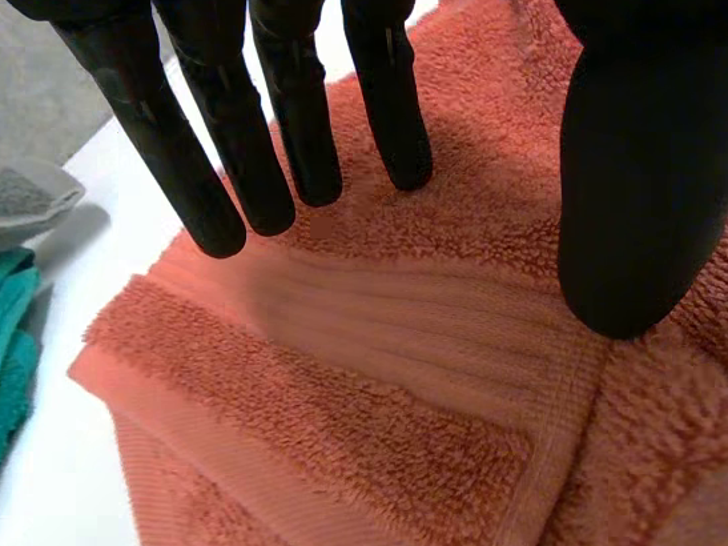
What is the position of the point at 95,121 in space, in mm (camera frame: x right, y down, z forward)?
(-259, -145, 509)

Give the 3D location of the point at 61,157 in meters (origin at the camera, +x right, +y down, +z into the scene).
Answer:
(-0.288, -0.110, 0.503)

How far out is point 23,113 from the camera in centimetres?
47.8

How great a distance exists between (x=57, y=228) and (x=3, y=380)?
5.84 inches

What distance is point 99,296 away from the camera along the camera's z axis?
0.942 feet

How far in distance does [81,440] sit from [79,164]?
0.976ft

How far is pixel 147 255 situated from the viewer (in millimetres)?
295

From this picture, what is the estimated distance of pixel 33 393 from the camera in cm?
25.2

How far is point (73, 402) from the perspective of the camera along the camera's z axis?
0.774 ft

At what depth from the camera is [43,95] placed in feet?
1.573

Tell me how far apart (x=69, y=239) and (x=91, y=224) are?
0.016m

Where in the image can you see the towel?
[387, 401]

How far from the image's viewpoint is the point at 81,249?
1.086 feet

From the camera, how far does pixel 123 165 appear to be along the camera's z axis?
39.7 cm
